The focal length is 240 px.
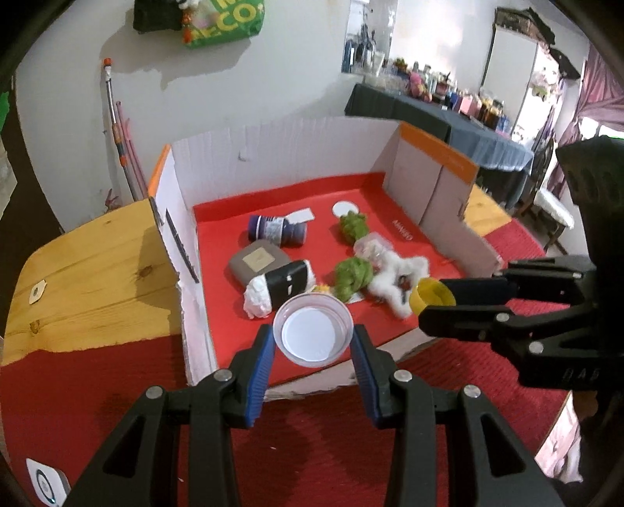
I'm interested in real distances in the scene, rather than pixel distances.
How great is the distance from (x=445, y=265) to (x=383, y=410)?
216 millimetres

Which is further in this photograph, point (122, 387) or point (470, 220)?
point (470, 220)

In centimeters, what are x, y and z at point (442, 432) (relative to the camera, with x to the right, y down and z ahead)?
(10.5, 13.0, 13.8)

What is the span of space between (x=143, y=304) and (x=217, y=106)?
42.98 inches

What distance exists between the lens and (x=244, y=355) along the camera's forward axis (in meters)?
0.093

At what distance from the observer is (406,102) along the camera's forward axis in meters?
0.784

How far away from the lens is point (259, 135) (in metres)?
0.218

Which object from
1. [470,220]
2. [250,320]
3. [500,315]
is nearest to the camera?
[500,315]

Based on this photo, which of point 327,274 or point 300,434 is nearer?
point 300,434

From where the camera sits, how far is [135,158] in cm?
82.6

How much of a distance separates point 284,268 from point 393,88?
1320 millimetres

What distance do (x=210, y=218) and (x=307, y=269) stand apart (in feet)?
0.476

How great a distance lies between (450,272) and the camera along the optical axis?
22.7 cm

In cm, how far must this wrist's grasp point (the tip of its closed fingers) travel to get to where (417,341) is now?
7.7

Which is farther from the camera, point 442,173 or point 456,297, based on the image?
point 442,173

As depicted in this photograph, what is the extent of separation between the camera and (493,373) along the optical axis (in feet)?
0.551

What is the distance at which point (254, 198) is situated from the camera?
0.265 metres

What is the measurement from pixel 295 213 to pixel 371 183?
12.1 cm

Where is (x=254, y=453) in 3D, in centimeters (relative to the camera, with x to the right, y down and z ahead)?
(-4.1, 12.9, 12.8)

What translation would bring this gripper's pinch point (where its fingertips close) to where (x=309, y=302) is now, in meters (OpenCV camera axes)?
(-0.001, -0.017, 0.000)

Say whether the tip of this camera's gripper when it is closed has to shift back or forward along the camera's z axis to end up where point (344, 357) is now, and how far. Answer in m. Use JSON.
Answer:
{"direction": "forward", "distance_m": 0.041}

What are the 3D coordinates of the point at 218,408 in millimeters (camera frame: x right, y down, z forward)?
(-29, 43, 61)

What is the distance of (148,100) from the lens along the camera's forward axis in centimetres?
67.6

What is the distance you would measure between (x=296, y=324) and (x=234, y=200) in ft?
0.614

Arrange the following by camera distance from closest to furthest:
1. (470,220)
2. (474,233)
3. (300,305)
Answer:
1. (300,305)
2. (474,233)
3. (470,220)

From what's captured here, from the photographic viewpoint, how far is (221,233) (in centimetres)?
25.2

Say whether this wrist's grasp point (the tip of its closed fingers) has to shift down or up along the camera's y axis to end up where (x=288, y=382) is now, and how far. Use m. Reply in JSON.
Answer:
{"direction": "down", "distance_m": 0.045}
